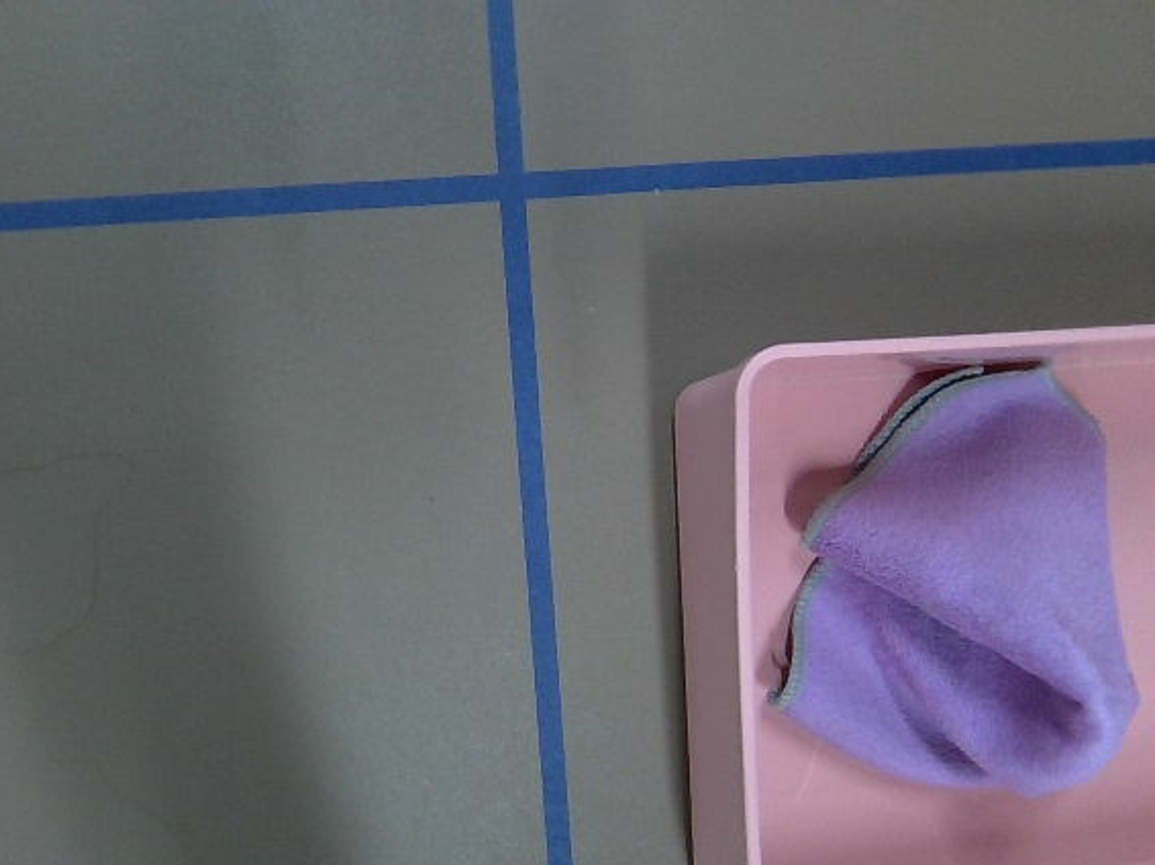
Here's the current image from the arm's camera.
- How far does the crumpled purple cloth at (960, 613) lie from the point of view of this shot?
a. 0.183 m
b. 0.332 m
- b
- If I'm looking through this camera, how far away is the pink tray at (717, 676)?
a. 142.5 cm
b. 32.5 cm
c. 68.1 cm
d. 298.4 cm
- b
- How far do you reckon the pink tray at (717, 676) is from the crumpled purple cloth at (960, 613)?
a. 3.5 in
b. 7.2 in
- a
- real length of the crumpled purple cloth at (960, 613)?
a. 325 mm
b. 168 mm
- b
